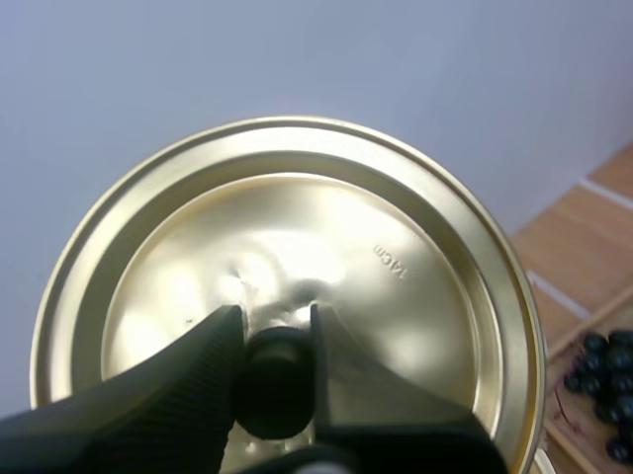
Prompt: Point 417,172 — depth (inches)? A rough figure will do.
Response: 6 inches

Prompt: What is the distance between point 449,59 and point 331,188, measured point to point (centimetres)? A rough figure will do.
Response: 25 centimetres

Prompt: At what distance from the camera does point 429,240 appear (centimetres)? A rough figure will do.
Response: 15 centimetres

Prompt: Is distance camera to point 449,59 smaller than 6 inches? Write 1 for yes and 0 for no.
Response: 0

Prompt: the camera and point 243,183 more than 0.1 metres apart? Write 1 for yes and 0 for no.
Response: 1

